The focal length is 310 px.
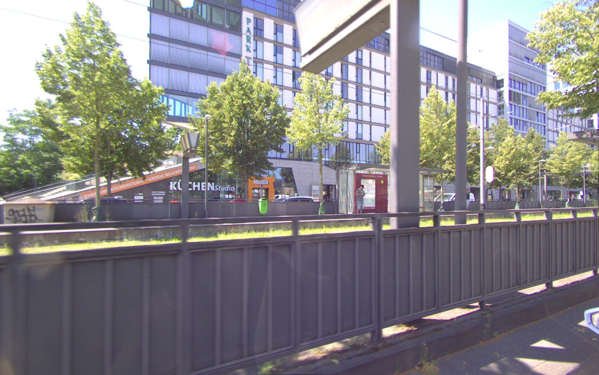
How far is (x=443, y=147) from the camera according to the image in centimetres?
299

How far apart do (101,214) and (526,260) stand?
13.3m

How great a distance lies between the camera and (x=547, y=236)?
3848 millimetres

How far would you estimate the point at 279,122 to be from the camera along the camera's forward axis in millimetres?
24459

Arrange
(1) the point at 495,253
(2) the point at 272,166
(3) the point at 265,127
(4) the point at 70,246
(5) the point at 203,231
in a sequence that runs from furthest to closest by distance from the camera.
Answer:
(2) the point at 272,166 > (3) the point at 265,127 > (5) the point at 203,231 > (4) the point at 70,246 > (1) the point at 495,253

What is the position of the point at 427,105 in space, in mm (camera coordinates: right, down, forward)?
(1202, -767, 2931)

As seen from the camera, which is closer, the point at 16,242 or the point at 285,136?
the point at 16,242

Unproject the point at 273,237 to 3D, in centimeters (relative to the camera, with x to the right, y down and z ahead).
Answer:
(-91, 149, 987)

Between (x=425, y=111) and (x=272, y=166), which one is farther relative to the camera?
(x=272, y=166)

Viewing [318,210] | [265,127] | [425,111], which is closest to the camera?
[425,111]

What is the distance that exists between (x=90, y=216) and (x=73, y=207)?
0.62 m

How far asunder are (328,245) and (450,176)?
17.6 ft

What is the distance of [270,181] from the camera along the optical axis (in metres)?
41.5

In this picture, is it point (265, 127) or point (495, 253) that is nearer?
point (495, 253)

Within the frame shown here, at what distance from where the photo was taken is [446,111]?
2995 millimetres

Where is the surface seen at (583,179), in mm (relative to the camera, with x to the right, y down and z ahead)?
(57491, -2000, 62604)

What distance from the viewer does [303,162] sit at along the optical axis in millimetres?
44626

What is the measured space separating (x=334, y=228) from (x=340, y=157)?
121ft

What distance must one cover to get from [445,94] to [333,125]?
12693 millimetres

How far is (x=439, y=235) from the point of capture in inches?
110

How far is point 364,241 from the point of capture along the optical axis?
894 cm

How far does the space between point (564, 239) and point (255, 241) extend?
6972mm

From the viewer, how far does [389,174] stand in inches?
758
